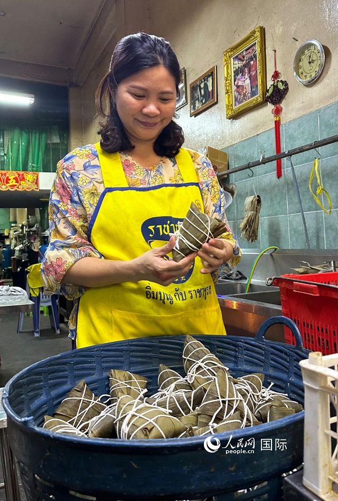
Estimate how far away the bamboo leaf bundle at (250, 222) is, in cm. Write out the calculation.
Edge pixels: (254, 195), (248, 242)
Physical size: about 33.5 cm
Apparent size = sqrt((254 - 248)^2 + (242 - 195)^2) = 47 px
Focal length: about 370 px
Distance = focal length * physical size / apparent size = 370 * 33.5 / 47 = 263.7 cm
